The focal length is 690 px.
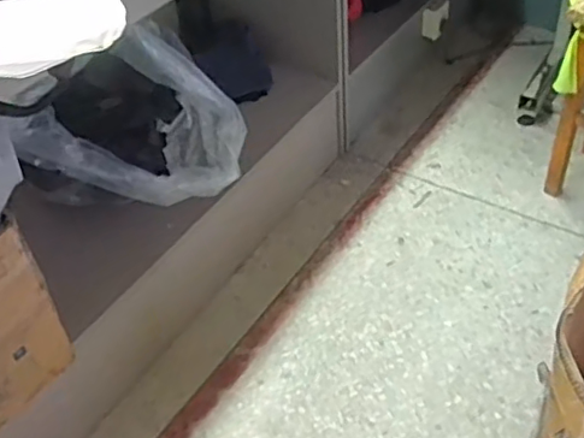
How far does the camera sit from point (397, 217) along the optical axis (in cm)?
159.1

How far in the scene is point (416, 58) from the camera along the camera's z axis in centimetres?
194.2

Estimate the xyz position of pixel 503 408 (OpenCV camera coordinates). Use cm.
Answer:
(37.5, 33.4, 122.4)

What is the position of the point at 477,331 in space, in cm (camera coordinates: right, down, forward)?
(36.0, 21.7, 133.1)

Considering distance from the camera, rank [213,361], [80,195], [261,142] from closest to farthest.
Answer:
1. [80,195]
2. [213,361]
3. [261,142]

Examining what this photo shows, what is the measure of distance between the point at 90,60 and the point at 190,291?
0.518 m

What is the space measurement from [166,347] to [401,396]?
45.2 cm

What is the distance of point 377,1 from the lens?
1775 millimetres

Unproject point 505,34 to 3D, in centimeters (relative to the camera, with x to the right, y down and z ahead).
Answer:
(72.1, -62.5, 224.3)

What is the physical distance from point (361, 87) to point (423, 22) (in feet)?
0.984

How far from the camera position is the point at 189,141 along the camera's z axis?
126.2cm

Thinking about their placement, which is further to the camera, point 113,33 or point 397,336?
point 397,336

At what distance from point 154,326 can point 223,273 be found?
0.199 metres

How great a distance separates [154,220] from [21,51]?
2.041ft

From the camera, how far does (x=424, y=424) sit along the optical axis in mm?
1217

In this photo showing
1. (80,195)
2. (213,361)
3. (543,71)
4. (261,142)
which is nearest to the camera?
(80,195)

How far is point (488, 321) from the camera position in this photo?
1.345m

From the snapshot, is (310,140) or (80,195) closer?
(80,195)

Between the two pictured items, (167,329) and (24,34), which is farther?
(167,329)

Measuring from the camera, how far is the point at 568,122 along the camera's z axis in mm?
1456

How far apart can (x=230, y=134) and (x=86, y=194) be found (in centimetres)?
27.7

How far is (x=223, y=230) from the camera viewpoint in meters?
1.522

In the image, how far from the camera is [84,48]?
27.10 inches
